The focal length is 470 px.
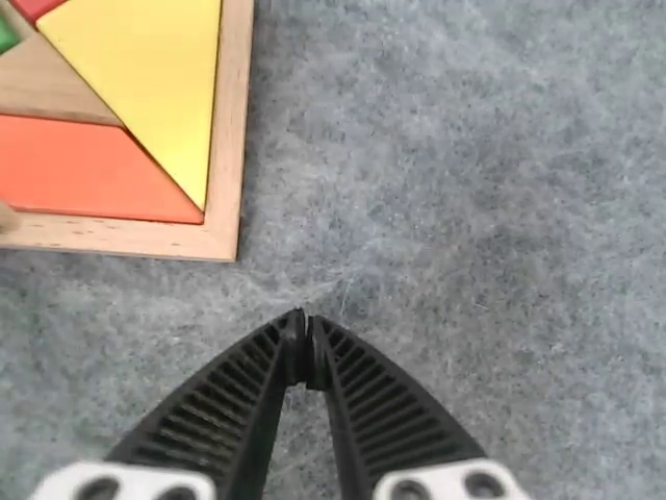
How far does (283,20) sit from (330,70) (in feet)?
0.072

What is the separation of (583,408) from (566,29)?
0.132 metres

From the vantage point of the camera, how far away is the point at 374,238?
5.82 inches

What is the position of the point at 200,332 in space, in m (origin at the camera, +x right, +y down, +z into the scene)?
(-0.036, 0.026, 0.135)

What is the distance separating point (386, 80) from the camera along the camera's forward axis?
15.6 cm

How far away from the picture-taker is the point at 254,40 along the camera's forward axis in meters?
0.150

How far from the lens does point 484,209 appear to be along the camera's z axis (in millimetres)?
156

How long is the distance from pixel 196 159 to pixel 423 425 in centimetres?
9.4

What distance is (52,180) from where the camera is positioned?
128mm

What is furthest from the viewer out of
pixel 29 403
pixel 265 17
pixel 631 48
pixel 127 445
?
pixel 631 48

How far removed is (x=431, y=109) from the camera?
15.8cm

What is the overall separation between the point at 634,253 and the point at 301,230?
0.116 m

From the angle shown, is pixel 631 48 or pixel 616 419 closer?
pixel 616 419

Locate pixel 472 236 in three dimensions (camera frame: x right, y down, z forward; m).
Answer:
(0.047, -0.002, 0.154)

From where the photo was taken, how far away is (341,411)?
9.3cm

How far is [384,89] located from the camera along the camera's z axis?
156 mm

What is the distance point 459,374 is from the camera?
14.6 cm

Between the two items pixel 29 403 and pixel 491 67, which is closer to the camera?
pixel 29 403

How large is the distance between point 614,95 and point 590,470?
12.9cm

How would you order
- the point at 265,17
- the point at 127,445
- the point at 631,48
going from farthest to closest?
the point at 631,48 → the point at 265,17 → the point at 127,445

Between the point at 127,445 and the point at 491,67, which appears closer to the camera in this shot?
the point at 127,445

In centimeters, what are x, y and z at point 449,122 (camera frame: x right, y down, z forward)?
(4.1, -4.0, 15.8)

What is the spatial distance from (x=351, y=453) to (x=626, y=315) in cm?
12.4
